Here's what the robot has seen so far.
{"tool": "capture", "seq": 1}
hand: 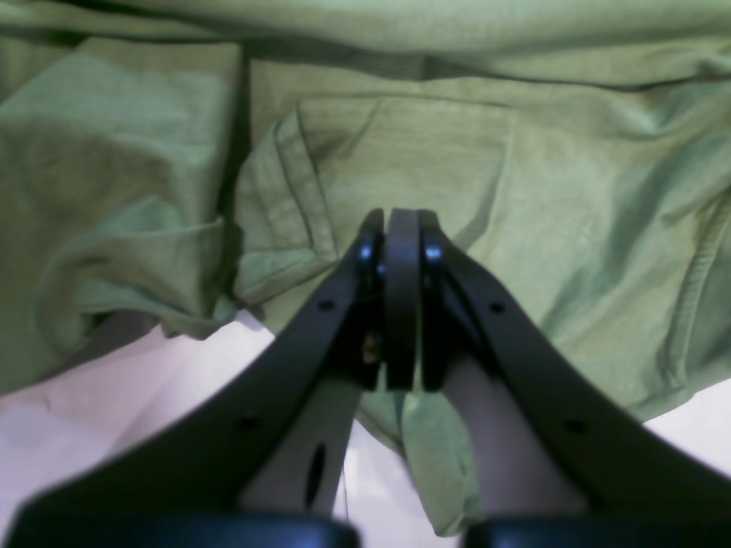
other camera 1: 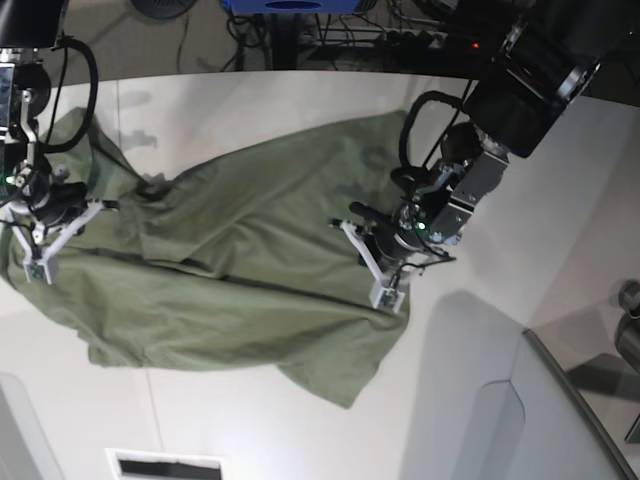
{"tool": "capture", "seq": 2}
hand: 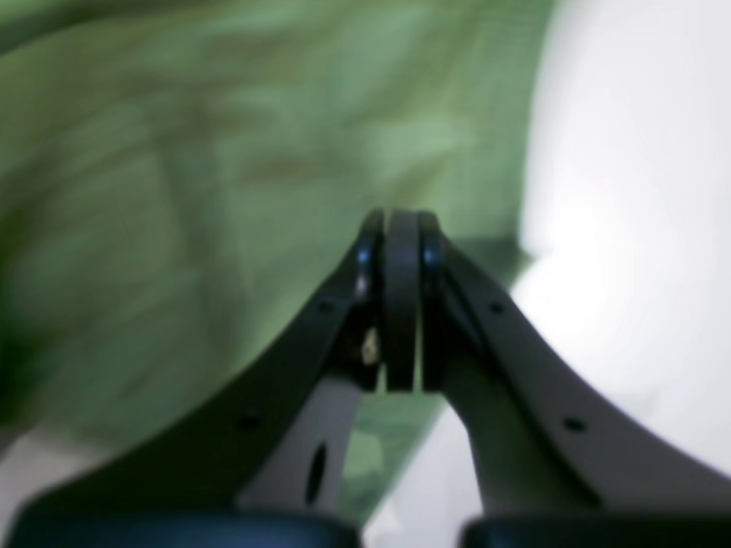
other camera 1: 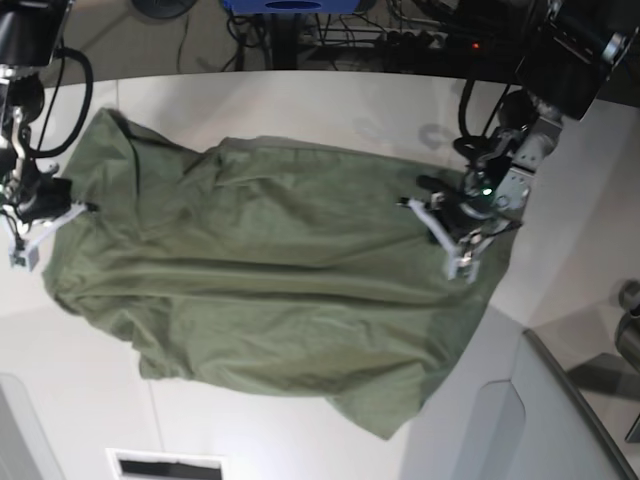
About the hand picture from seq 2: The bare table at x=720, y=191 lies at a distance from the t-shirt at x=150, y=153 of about 222 mm.
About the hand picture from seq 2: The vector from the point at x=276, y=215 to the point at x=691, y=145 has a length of 163 mm.
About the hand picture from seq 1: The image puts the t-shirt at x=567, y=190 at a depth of 180 mm.
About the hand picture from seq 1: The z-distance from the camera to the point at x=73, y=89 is 180 mm.
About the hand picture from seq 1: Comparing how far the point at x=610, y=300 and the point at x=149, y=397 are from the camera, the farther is the point at x=149, y=397.
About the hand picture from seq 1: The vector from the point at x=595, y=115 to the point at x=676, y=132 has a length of 37 mm.
